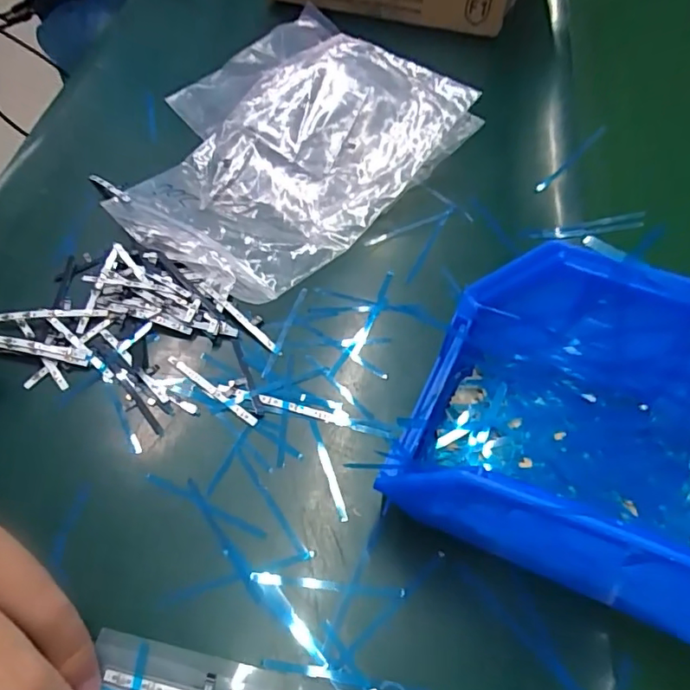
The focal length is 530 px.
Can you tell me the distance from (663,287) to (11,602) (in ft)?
0.815

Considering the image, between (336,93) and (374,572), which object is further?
(336,93)

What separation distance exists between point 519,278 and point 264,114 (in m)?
0.215

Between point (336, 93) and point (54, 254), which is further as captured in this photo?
point (336, 93)

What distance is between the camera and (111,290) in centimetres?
28.3

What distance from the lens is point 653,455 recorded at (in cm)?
22.3

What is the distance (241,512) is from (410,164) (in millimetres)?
221

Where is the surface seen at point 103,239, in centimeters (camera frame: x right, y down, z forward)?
(-14.2, -6.1, 30.6)

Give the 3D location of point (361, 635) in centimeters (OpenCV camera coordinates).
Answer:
(0.6, 11.0, 19.1)

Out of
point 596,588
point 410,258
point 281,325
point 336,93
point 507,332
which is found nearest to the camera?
point 596,588

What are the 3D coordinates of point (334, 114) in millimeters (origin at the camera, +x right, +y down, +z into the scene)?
(-9, -139, 350)

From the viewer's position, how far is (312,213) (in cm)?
32.6

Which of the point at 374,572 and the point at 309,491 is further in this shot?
the point at 309,491

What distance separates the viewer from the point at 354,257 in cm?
30.9

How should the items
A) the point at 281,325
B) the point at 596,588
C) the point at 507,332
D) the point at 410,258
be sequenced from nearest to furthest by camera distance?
the point at 596,588, the point at 507,332, the point at 281,325, the point at 410,258

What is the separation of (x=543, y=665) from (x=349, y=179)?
0.267m

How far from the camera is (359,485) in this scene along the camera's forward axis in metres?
0.228

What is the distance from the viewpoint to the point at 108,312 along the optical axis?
0.277 metres

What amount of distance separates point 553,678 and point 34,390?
258 millimetres

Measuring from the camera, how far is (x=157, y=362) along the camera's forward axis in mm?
263

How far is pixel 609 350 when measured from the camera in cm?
23.2

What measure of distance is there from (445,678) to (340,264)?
207mm

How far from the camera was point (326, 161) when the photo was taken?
1.113ft
